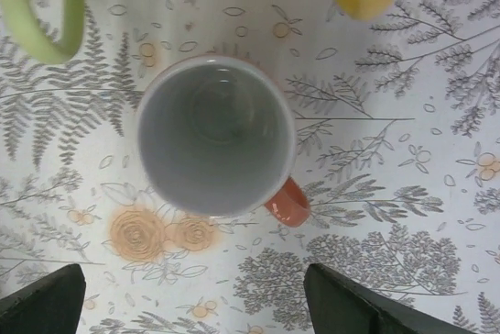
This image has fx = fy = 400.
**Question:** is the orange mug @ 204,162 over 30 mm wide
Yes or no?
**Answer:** Yes

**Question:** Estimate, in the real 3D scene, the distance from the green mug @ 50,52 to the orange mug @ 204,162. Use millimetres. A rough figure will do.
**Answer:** Around 85 mm, point to point.

